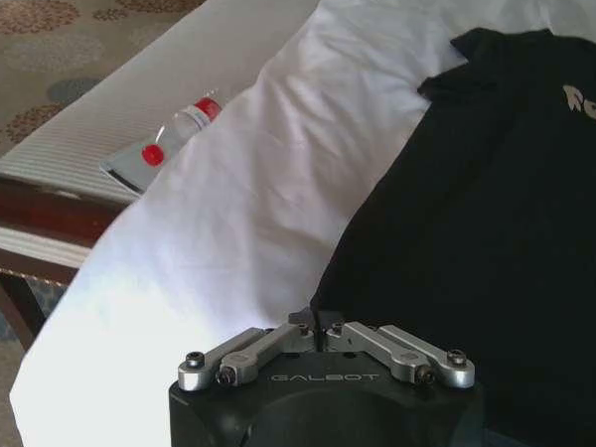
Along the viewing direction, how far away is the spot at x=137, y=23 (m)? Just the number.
2.175
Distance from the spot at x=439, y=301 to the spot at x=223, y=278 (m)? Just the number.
0.159
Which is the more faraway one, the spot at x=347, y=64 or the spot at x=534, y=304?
spot at x=347, y=64
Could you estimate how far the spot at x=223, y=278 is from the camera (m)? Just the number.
0.269
